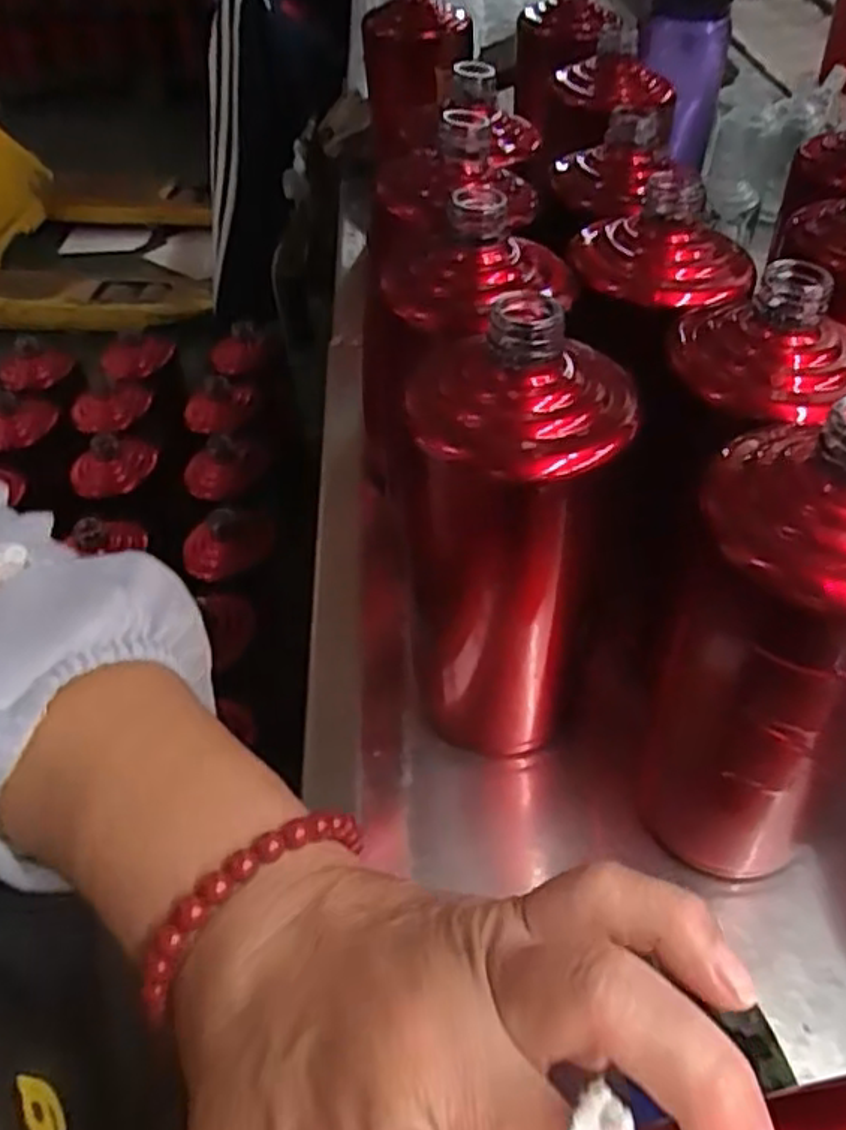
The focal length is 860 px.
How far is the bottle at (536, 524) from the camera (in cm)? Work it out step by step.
Edge pixels: (554, 300), (433, 729)
Physical size ≈ 17.4 cm
Apparent size = √((554 - 433)² + (729 - 300)²) = 446 px
Distance = focal length × physical size / apparent size = 860 × 17.4 / 446 = 33.6 cm
